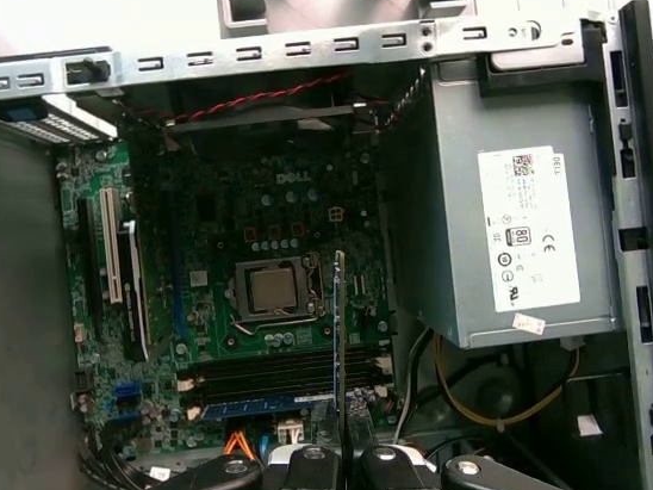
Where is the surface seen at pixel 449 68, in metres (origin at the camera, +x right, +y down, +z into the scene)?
(0.059, -0.085, 0.228)

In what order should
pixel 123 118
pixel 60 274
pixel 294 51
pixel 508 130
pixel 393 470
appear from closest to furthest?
pixel 393 470 → pixel 294 51 → pixel 508 130 → pixel 123 118 → pixel 60 274

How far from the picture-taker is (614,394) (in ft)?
0.777

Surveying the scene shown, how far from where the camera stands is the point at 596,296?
0.768 feet

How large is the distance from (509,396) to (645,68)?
0.867 ft

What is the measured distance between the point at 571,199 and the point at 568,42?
0.241 feet

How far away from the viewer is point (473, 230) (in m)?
0.231

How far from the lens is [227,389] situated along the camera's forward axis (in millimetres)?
357

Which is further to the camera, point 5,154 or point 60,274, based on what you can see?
point 60,274

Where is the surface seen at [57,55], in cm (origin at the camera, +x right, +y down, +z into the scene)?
(-12.3, -8.7, 20.9)

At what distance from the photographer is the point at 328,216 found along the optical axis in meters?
0.367

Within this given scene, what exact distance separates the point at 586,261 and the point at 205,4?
1.085 ft

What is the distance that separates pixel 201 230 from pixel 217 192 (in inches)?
1.25

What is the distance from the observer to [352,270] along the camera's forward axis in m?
0.370

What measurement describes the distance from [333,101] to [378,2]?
199 mm

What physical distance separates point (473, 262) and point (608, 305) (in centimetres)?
7.0

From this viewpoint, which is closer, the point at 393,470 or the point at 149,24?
the point at 393,470

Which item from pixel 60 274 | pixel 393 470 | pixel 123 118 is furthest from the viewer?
pixel 60 274

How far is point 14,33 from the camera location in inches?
14.29

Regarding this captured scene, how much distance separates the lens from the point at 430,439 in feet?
1.240

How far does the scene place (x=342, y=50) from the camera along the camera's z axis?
21.2cm

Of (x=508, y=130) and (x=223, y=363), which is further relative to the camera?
(x=223, y=363)

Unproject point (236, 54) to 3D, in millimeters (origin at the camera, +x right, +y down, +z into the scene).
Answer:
(-40, -85, 208)
